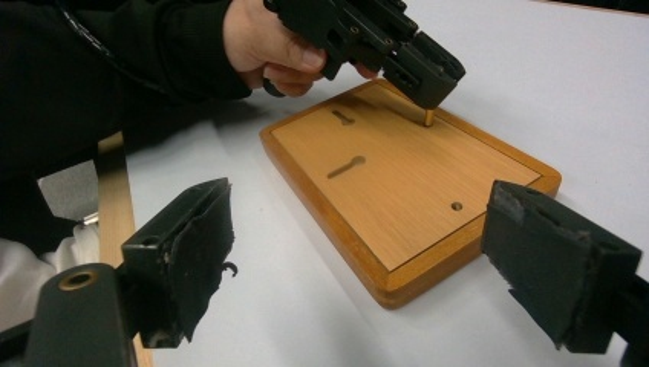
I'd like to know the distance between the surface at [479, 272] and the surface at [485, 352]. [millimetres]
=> 39 mm
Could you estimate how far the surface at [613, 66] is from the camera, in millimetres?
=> 277 mm
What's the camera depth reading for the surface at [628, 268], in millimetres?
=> 61 mm
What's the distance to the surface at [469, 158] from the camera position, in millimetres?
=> 200 mm
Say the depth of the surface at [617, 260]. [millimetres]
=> 60 mm
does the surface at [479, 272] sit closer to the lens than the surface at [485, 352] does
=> No
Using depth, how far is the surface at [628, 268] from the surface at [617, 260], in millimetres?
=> 3 mm
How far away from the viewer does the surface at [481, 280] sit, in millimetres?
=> 166 mm
